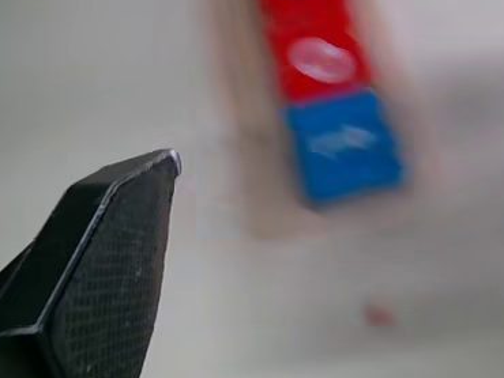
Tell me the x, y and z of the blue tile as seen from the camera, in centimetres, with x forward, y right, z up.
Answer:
(15.5, 0.7, -0.6)
